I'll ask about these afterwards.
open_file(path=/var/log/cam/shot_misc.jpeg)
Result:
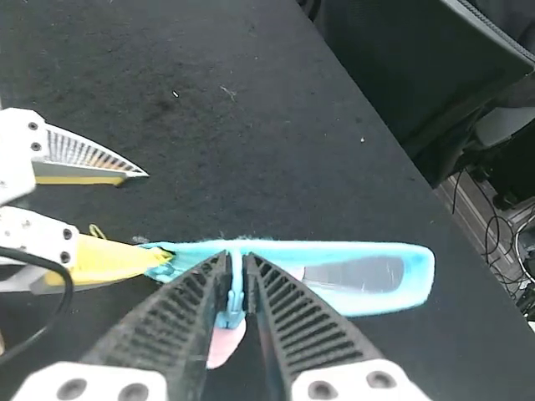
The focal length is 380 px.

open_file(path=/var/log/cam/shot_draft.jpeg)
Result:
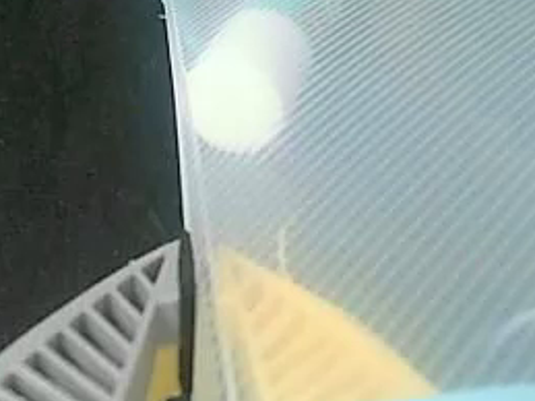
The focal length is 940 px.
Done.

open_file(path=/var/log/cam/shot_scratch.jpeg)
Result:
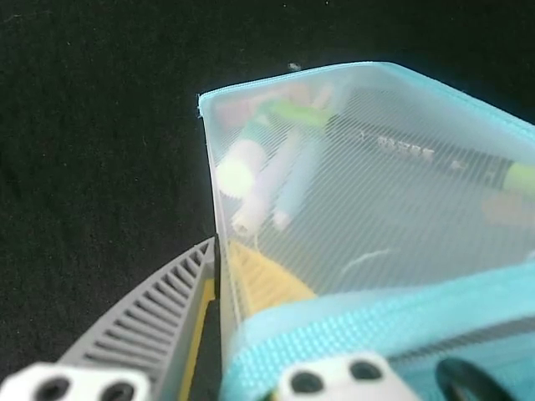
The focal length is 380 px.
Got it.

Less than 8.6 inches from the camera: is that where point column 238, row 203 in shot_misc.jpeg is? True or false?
False.
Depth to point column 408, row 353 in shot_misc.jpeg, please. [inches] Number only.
15.5
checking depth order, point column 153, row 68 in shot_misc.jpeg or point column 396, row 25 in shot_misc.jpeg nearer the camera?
point column 153, row 68 in shot_misc.jpeg
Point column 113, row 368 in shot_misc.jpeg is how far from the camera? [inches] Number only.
3.1
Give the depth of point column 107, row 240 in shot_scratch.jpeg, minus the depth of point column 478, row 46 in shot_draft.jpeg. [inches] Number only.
1.4
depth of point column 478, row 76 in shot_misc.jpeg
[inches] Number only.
22.5
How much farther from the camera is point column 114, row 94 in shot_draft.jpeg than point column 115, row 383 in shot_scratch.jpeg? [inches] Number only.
7.0
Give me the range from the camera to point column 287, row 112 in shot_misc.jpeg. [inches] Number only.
18.6
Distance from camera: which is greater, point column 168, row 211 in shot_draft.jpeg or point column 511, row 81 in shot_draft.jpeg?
point column 168, row 211 in shot_draft.jpeg
